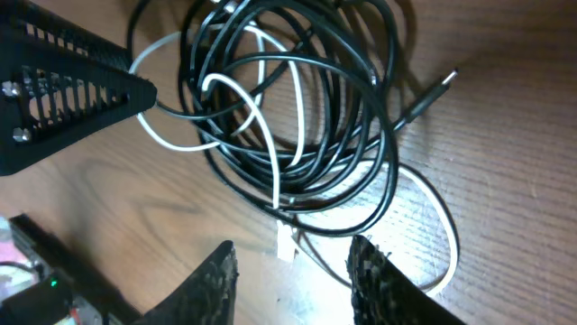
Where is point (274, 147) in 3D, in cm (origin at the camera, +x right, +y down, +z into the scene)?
(-0.7, -0.8, 17.8)

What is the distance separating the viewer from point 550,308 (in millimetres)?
136

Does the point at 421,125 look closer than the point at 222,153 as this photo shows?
Yes

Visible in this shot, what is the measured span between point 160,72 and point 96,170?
0.173 m

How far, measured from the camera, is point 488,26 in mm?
122

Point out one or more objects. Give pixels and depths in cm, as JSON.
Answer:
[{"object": "black plug", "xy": [433, 95], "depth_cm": 13.8}, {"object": "white plug", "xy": [286, 243], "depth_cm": 21.1}]

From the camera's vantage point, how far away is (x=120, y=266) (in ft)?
1.205

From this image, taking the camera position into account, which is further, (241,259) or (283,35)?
(241,259)

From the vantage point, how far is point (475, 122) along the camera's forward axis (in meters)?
0.133

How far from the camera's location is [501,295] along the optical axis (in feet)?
0.478

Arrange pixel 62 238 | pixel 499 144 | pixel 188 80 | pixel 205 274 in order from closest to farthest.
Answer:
pixel 205 274, pixel 499 144, pixel 188 80, pixel 62 238

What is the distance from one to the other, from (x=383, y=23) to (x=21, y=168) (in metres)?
0.181

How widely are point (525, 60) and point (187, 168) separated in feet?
0.749

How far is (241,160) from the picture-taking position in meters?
0.201

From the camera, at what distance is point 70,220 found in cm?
41.5

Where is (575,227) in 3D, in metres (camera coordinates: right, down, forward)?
(0.124, 0.028, 0.124)

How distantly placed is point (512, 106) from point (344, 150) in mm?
77

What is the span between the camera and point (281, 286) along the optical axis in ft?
0.737
